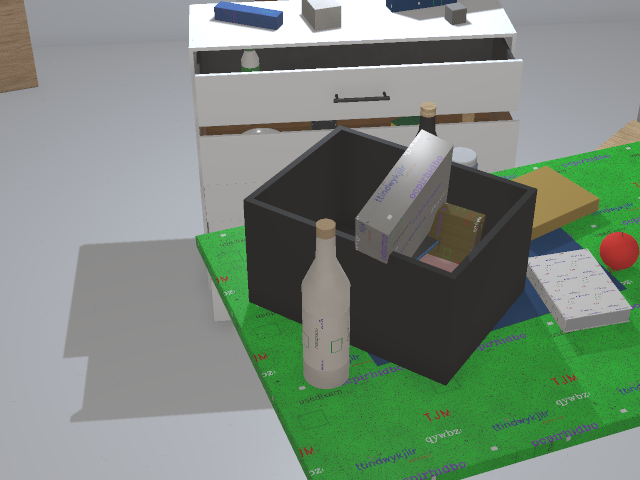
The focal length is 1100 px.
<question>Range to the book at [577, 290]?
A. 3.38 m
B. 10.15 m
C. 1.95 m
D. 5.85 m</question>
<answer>C.</answer>
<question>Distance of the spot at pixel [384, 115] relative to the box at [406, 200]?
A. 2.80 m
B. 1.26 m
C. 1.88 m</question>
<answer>B.</answer>
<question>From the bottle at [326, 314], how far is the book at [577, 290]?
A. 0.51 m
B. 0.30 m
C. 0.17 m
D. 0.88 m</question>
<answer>A.</answer>
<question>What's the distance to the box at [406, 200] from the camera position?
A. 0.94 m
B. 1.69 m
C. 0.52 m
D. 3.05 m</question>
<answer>B.</answer>
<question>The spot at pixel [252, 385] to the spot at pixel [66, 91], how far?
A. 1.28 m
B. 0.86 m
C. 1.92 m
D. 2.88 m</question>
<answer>C.</answer>
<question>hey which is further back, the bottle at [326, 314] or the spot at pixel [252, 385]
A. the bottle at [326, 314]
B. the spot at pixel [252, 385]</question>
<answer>B.</answer>
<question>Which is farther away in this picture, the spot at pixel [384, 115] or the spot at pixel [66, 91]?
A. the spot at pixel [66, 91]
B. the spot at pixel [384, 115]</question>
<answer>A.</answer>
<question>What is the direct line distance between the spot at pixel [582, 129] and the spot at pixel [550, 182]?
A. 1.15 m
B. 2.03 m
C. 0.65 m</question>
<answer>B.</answer>
